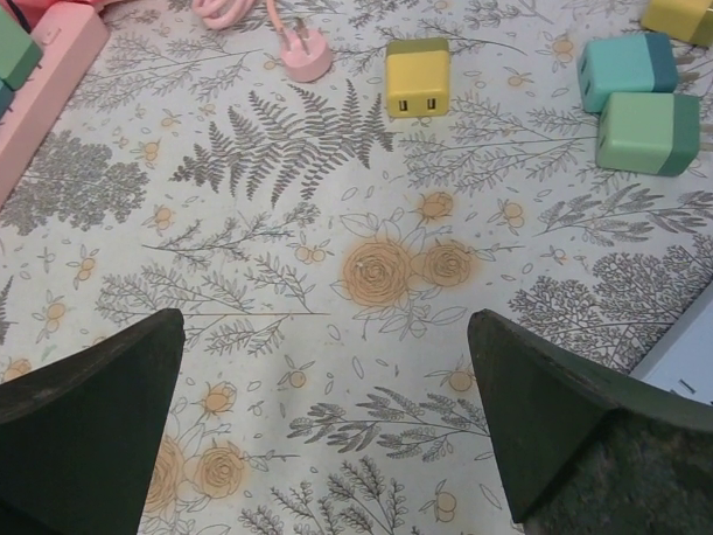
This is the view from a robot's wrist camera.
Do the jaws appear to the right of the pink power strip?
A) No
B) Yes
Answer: B
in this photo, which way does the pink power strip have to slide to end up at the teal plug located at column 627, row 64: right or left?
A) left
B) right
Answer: B
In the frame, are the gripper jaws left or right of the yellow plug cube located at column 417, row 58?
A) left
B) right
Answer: A
